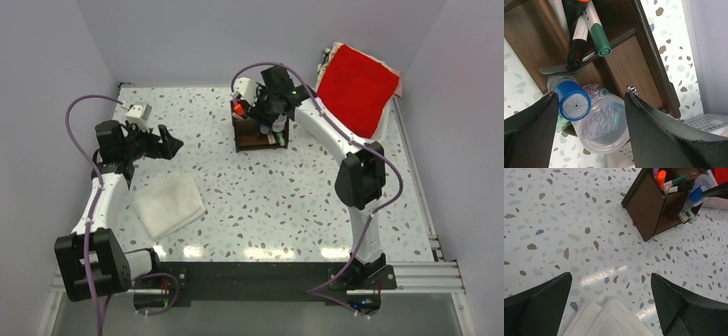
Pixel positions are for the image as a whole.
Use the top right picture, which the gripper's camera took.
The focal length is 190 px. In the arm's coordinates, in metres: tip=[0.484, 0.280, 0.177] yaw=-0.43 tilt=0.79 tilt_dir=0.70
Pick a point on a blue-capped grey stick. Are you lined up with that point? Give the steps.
Blue-capped grey stick: pixel (574, 104)
Spot straight below the gripper: (585, 91)
Gap right in the image: about -0.011 m
Gap up in the image: about -0.009 m
Image right, in the arm's axes = (cos(yaw), sin(yaw)) = (cos(-0.43), sin(-0.43)) = (0.909, -0.417)
Image up, in the arm's axes = (-sin(yaw), cos(yaw)) = (0.417, 0.909)
Move = gap right * image right + gap up * image up = -0.011 * (0.909, -0.417) + (-0.009) * (0.417, 0.909) = (-0.014, -0.004) m
Goal = tip + move = (0.484, 0.280) + (-0.014, -0.004) = (0.470, 0.276) m
Length of the move = sqrt((-0.014)^2 + (-0.004)^2) = 0.015 m
Lined up (within 0.02 m)? 0.015 < 0.02, so yes
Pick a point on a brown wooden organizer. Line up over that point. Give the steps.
Brown wooden organizer: pixel (627, 64)
Spot straight below the gripper: (585, 91)
Gap right in the image: about 0.050 m
Gap up in the image: about 0.018 m
Image right, in the arm's axes = (cos(yaw), sin(yaw)) = (cos(-0.43), sin(-0.43)) = (0.909, -0.417)
Image up, in the arm's axes = (-sin(yaw), cos(yaw)) = (0.417, 0.909)
Move = gap right * image right + gap up * image up = 0.050 * (0.909, -0.417) + 0.018 * (0.417, 0.909) = (0.053, -0.004) m
Goal = tip + move = (0.484, 0.280) + (0.053, -0.004) = (0.537, 0.276) m
Length of the move = sqrt(0.053^2 + (-0.004)^2) = 0.053 m
Lined up to begin with (within 0.02 m)? 0.053 >= 0.02, so no
